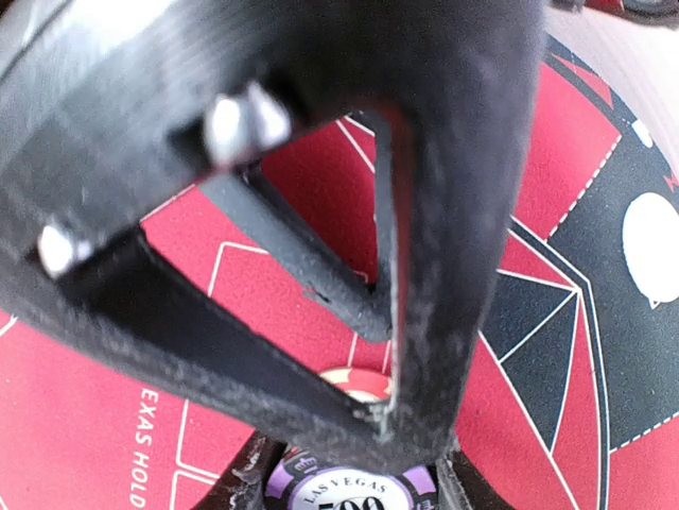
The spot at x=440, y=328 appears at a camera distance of 3.8 centimetres.
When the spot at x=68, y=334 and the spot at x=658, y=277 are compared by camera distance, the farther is the spot at x=658, y=277.
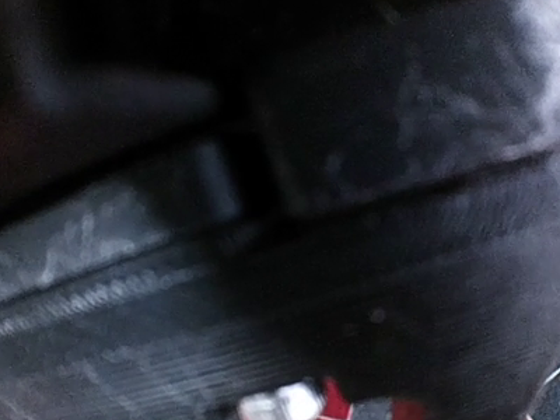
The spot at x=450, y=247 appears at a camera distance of 2.5 centimetres.
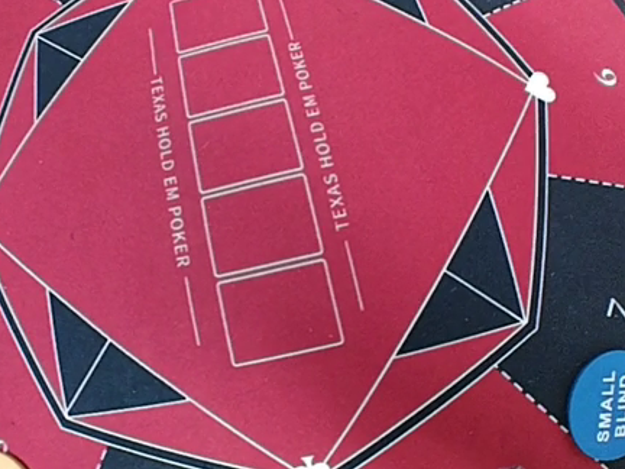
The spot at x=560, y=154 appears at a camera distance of 20.7 centimetres.
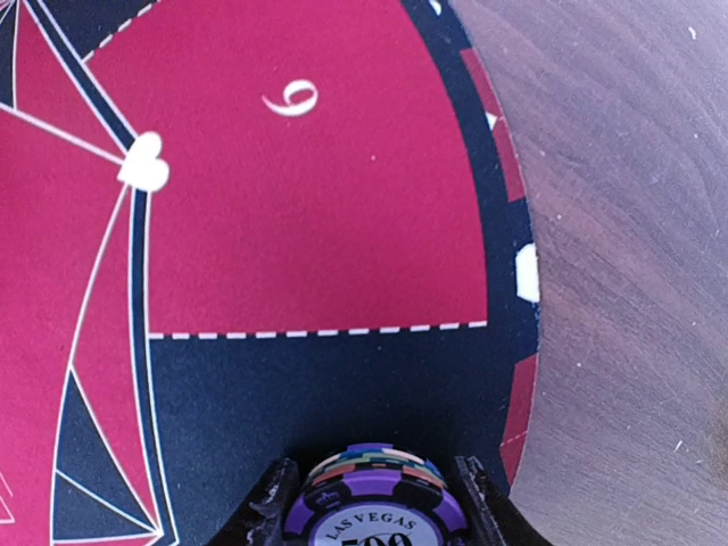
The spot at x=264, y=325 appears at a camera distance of 9.2 centimetres.
